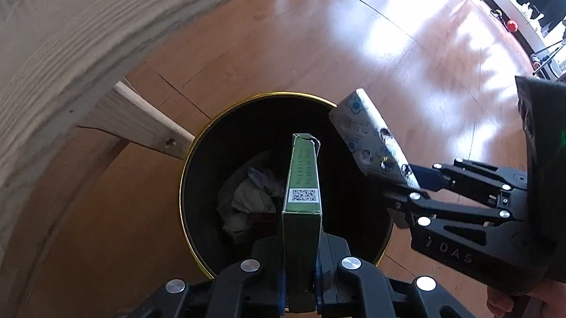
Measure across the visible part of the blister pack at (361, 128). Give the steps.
Actual size ≈ 7.2 cm
Edges: (343, 98), (395, 183)
Apparent size = √((395 - 343)² + (183 - 98)²) = 100 px
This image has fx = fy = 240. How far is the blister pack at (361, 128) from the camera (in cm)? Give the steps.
Depth = focal length · actual size / apparent size = 240 · 7.2 / 100 = 17.3 cm
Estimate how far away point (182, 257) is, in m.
0.42
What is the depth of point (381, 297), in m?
0.06
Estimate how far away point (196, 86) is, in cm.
54.1
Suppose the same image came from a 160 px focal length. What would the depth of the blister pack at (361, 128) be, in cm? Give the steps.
Depth = focal length · actual size / apparent size = 160 · 7.2 / 100 = 11.5 cm
